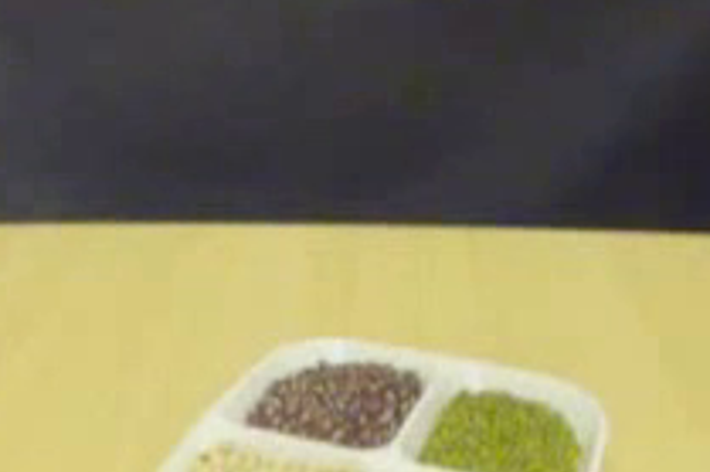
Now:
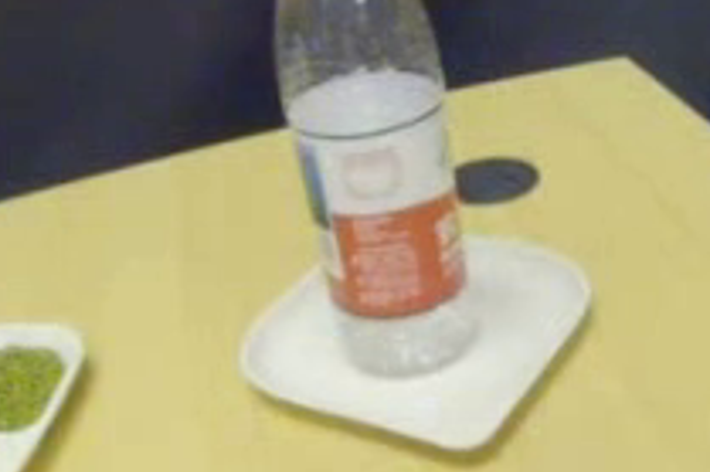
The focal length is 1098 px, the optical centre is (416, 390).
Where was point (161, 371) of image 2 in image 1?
[677, 461]
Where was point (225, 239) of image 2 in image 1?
[699, 337]
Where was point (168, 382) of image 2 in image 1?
out of view
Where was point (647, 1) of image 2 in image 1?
out of view
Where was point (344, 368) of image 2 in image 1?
out of view
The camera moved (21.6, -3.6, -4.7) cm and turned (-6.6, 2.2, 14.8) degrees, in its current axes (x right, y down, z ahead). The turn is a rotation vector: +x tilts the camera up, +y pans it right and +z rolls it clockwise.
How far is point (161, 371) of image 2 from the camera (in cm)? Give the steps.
Match in image 1: (677, 461)
Lens distortion: too large to triangulate
Depth by eye ≈ 51.8 cm
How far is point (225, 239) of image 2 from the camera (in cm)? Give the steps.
Match in image 1: (699, 337)
Lens distortion: too large to triangulate
Depth by eye ≈ 63.1 cm
